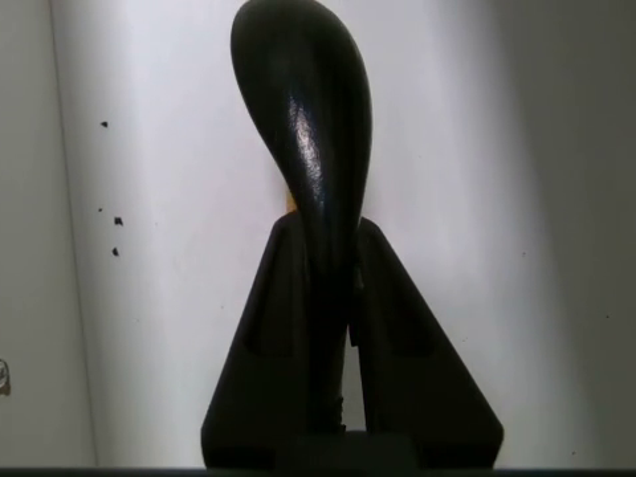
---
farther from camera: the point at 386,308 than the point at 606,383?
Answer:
No
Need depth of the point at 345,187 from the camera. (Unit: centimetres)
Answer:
9.9 centimetres
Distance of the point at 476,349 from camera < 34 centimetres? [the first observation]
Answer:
Yes
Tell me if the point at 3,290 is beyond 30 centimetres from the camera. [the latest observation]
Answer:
No
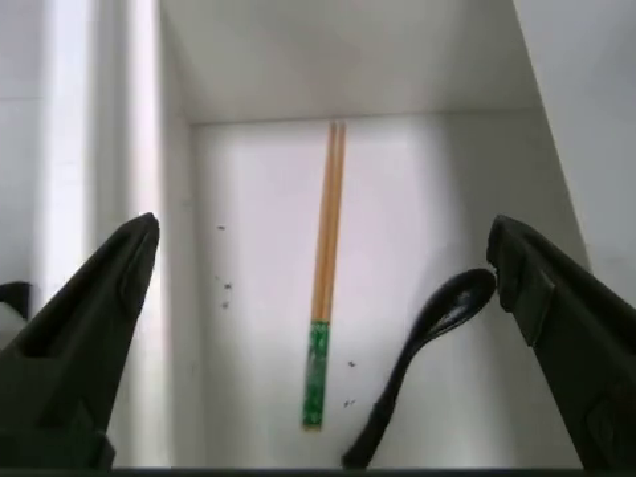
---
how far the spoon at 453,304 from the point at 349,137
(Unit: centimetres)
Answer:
15.1 centimetres
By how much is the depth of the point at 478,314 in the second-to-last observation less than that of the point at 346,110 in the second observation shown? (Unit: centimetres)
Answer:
15.8 centimetres
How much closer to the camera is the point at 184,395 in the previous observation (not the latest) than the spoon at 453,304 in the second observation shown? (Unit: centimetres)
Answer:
13.9 centimetres
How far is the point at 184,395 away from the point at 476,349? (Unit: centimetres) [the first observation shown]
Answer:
12.3 centimetres
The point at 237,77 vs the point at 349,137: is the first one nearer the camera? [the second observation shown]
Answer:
Yes
